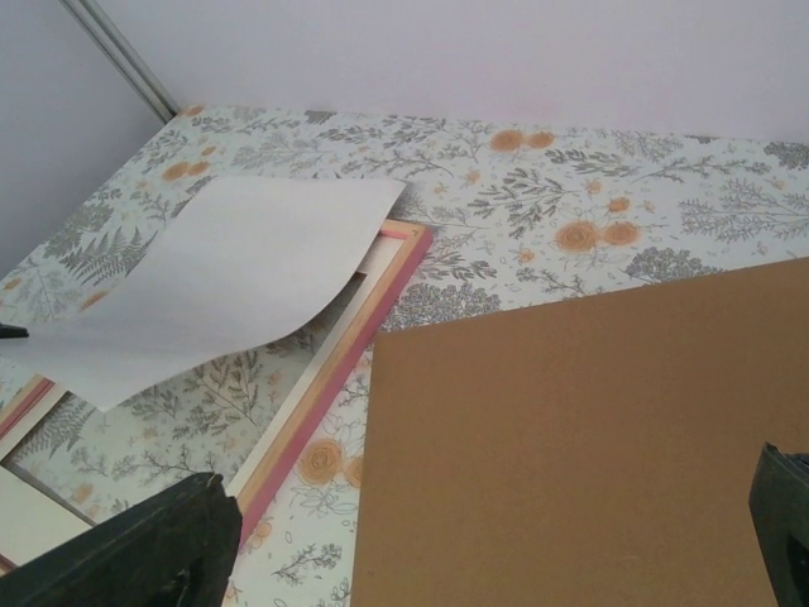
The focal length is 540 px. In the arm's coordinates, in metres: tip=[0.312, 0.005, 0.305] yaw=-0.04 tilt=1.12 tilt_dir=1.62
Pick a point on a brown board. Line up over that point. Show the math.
Brown board: pixel (577, 417)
Where the gripper would land: below the picture
Gap right in the picture ≈ 0.007 m
Gap up in the picture ≈ 0.159 m
Picture right, in the arm's axes = (cos(yaw), sin(yaw)) = (cos(-0.04), sin(-0.04)) = (0.999, -0.040)
Picture up, in the arm's axes = (-sin(yaw), cos(yaw)) = (0.040, 0.999)
Move = gap right × picture right + gap up × picture up = 0.007 × (0.999, -0.040) + 0.159 × (0.040, 0.999) = (0.013, 0.159) m
Goal = tip + move = (0.312, 0.005) + (0.013, 0.159) = (0.325, 0.164) m
Length of the move = √(0.013² + 0.159²) = 0.160 m
Lined up before the move (within 0.02 m)? 0.160 ≥ 0.02, so no
